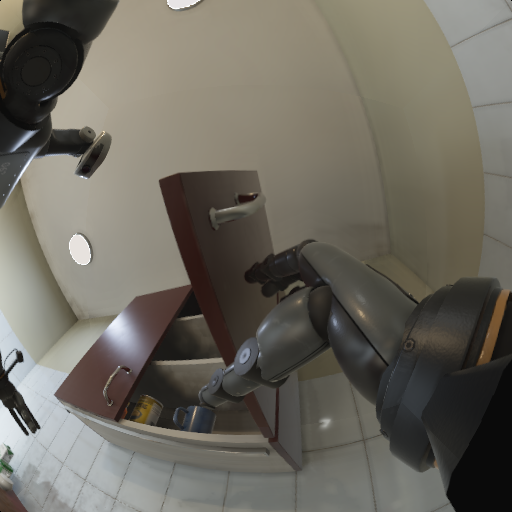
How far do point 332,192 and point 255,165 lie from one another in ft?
1.576

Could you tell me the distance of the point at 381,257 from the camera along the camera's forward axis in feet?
4.288

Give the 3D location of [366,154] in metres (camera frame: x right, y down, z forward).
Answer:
(0.662, -0.608, 1.092)

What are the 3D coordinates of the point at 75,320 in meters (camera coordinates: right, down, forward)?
(-2.087, 0.746, 1.834)

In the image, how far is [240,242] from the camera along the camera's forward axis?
29.1cm

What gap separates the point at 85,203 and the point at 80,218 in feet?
0.515

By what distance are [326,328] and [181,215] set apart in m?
0.118

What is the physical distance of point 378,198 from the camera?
1.185 m

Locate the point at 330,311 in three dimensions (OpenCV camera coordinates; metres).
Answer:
(0.028, 0.021, 0.077)

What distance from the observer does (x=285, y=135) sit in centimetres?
110.2

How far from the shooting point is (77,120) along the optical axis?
1074 millimetres

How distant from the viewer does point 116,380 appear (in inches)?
19.00

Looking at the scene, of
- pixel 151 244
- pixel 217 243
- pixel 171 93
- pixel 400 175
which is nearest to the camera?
pixel 217 243

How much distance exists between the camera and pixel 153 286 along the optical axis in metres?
1.565

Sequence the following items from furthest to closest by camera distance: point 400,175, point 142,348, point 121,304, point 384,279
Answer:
point 121,304
point 400,175
point 142,348
point 384,279

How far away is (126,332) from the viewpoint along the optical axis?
0.737 meters

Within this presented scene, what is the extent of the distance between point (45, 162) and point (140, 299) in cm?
174.8

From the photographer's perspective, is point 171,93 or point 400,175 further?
point 171,93

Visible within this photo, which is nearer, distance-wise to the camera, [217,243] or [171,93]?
[217,243]

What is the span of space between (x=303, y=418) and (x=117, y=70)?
7.300ft

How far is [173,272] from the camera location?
4.916ft

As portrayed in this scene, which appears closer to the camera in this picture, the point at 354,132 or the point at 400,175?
the point at 400,175

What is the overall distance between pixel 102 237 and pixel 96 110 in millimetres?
1013
